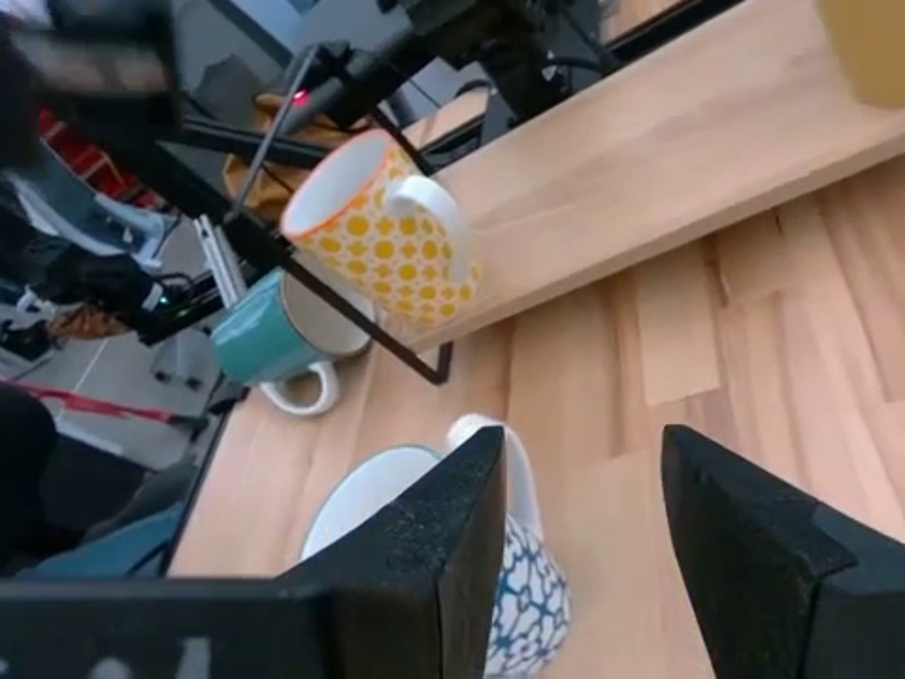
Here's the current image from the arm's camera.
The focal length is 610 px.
Right or left — which way should the gripper go to back away from the white handle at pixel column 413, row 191? -> Right.
Is the gripper to the right or left of the mug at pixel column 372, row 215 in the image? -> Right.
Does a forward move of 37 centimeters take the gripper's fingertips past the mug? Reply YES or NO. -> YES.
